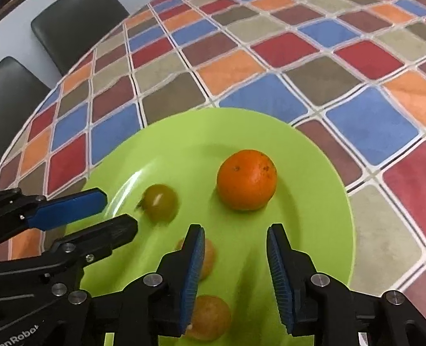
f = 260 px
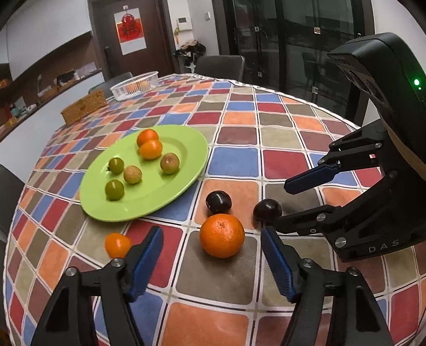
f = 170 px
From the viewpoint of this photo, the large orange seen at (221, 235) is 133 mm away.
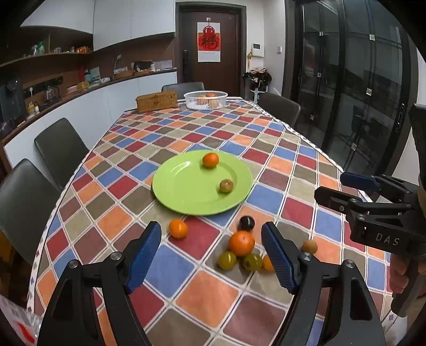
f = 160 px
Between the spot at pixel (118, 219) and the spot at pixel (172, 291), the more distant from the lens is the spot at pixel (118, 219).
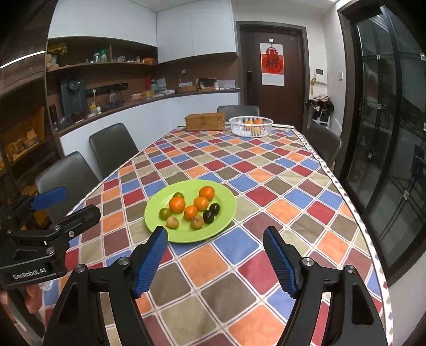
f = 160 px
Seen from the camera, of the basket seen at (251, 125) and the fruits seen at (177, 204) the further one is the basket.
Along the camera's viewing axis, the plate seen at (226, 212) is 358 mm out.
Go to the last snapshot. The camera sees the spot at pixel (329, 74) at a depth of 1395 mm.
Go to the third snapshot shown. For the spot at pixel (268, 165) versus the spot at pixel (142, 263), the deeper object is the spot at pixel (268, 165).
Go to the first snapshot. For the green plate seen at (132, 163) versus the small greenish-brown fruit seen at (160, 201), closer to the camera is the small greenish-brown fruit.
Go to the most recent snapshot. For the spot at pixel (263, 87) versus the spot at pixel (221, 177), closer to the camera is the spot at pixel (221, 177).
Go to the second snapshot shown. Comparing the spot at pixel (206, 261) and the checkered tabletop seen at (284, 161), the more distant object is the checkered tabletop seen at (284, 161).
